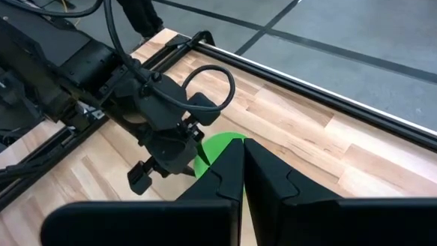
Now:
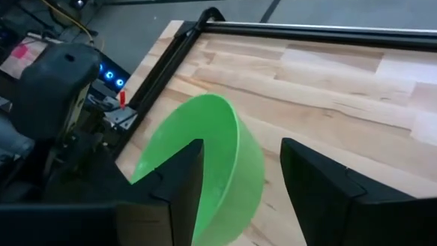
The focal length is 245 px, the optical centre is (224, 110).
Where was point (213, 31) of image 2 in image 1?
[202, 52]
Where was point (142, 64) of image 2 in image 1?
hidden
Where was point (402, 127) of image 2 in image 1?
[334, 174]
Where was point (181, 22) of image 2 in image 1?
[174, 33]
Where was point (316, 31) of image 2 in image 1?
[289, 81]
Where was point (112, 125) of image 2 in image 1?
[85, 112]
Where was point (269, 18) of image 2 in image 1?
[249, 48]
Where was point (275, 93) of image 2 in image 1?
[244, 122]
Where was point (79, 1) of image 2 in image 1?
out of view
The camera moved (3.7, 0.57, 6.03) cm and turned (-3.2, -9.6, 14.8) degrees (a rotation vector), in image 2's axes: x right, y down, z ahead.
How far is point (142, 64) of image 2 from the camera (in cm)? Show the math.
Same point in image 1: hidden, so can't triangulate
Estimated depth ≈ 74.6 cm
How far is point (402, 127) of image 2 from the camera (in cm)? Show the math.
Same point in image 1: (334, 174)
Lens distortion: small
With the camera's turn undone = (334, 174) rotated by (3.2, 9.6, -14.8) degrees = (399, 127)
Shift in x = 399 − 402 = -3 px, too small to triangulate
Estimated depth ≈ 32.3 cm
